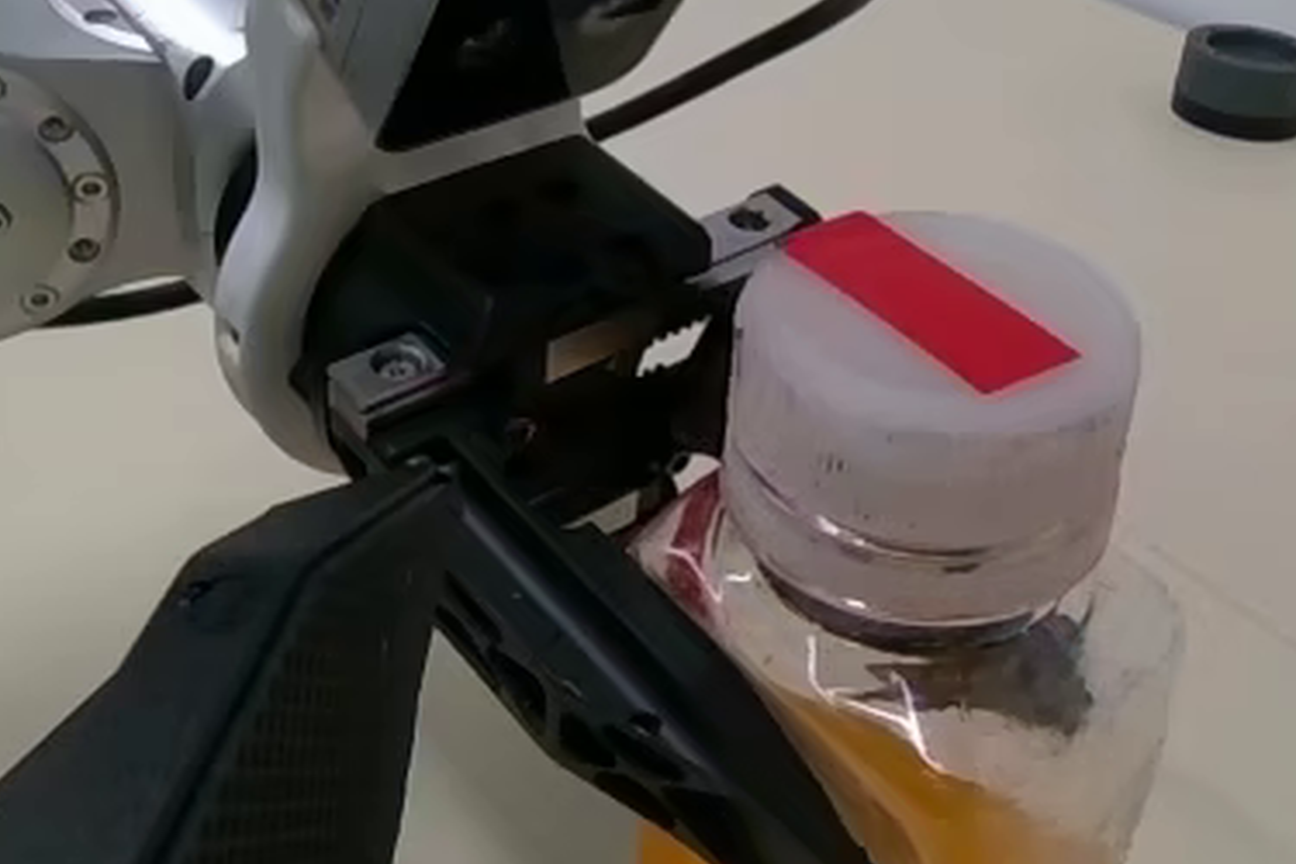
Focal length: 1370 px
If I poke the cap at pixel column 938, row 368 on its left side, will it slide toward the centre of the photo?
No
Suppose the planner mirrors the frame horizontally. Which side, right or left, holds the cap at pixel column 938, row 368?
Left
